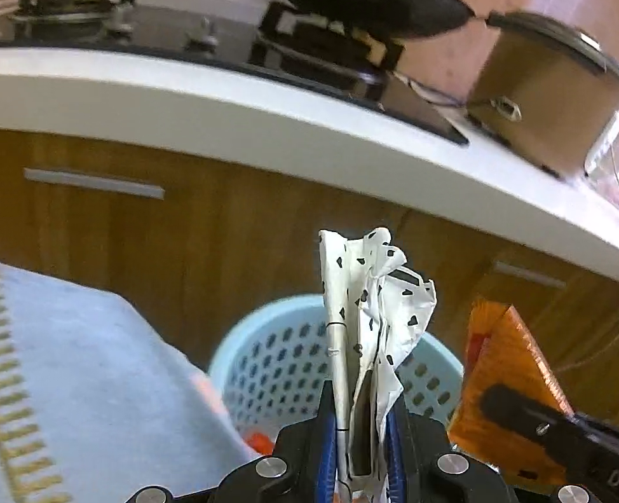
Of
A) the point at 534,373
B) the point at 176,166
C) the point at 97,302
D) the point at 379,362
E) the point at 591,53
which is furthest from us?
the point at 591,53

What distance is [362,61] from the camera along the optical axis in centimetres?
53.1

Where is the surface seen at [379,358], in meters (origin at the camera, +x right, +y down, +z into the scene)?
(0.020, 0.030, 0.106)

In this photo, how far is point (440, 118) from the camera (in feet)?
1.452

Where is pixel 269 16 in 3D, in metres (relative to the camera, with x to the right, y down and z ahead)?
(-0.070, -0.351, 0.505)

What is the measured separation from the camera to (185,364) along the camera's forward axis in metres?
0.254

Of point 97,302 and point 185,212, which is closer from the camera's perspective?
point 97,302

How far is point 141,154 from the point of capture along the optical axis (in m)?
0.303

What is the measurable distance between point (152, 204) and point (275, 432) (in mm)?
332

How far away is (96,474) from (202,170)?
24.6cm

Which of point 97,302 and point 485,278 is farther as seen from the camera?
point 485,278

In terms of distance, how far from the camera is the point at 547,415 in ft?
0.435

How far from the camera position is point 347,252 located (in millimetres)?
125

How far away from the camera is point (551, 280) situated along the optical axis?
447mm

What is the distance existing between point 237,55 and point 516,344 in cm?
37.5

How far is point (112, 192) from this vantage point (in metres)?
0.324

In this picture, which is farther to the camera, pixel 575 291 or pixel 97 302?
pixel 575 291

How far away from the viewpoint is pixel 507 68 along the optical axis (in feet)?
1.700

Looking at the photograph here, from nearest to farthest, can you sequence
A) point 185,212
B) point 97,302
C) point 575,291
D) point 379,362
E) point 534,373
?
point 379,362
point 534,373
point 97,302
point 185,212
point 575,291

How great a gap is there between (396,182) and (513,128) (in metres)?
0.332

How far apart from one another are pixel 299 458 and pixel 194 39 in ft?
1.325

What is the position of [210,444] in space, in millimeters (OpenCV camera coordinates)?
(-58, 104, 191)

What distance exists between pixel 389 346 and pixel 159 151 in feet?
0.883
